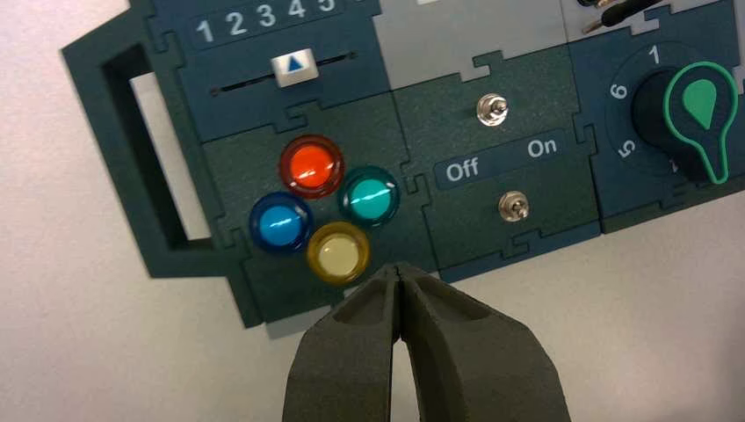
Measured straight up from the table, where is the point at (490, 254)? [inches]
3.4
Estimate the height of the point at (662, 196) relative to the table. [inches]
3.5
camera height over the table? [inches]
11.2
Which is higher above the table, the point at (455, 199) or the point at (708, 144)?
point at (708, 144)
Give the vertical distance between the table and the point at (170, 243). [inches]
3.3
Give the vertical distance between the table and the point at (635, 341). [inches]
0.0
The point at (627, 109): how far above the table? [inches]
3.4
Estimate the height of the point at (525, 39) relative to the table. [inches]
3.4
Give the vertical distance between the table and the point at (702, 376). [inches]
0.0
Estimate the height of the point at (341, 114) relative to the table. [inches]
3.5
